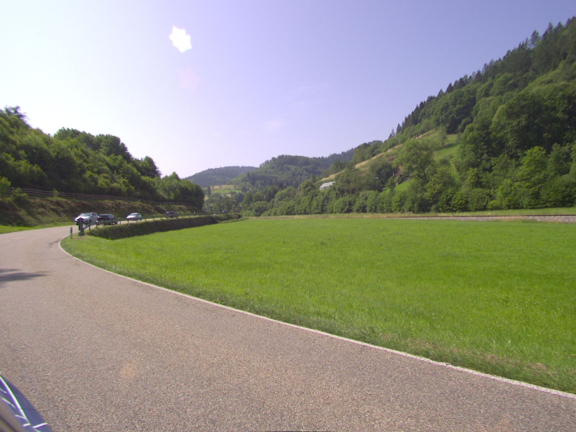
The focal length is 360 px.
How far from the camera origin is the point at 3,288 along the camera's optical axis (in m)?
8.02

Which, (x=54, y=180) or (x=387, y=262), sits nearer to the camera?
(x=387, y=262)

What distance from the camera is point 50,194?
63.9m

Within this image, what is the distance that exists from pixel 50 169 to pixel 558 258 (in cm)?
7601

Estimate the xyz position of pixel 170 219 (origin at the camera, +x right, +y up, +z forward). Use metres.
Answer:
(-25.50, -0.73, 78.91)

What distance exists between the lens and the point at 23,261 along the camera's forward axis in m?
13.4

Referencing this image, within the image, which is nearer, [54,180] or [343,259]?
[343,259]

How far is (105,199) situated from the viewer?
80191mm

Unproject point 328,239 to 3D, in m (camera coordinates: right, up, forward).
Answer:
(3.84, -2.13, 33.99)

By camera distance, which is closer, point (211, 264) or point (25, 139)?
point (211, 264)

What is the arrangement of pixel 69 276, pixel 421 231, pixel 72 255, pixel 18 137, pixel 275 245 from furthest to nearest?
pixel 18 137 → pixel 421 231 → pixel 275 245 → pixel 72 255 → pixel 69 276

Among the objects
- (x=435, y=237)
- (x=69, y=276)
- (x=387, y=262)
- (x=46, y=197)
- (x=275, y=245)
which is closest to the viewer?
(x=69, y=276)

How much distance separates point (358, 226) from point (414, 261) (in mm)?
31245

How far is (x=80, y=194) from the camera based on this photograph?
236 ft

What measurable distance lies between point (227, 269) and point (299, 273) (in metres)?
3.47

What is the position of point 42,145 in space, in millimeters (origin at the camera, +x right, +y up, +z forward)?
(-45656, 12809, 67859)

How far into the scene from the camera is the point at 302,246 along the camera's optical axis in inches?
1165

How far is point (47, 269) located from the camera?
36.6 feet

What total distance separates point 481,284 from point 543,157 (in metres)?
83.3

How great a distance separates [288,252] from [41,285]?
1859cm

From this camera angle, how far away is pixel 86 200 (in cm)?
6875

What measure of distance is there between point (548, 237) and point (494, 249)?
6.32m

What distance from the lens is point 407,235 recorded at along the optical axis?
32.4m
